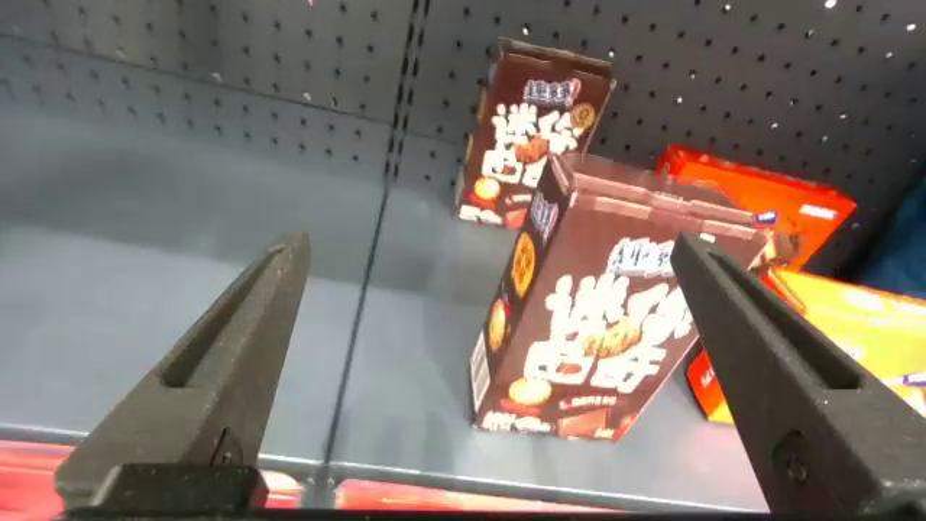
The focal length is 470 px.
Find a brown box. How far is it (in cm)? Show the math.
Location: (586, 335)
Endpoints: (504, 273), (691, 345)
Span in pixels = sqrt((691 - 504)^2 + (345 - 273)^2) = 200 px
Physical span ≈ 9.5 cm
Depth = focal length * physical span / span in pixels = 470 * 9.5 / 200 = 22.3 cm
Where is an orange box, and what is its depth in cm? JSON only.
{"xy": [870, 319], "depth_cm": 26.2}
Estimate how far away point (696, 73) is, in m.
0.383
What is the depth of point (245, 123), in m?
0.420
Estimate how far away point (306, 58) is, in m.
0.387
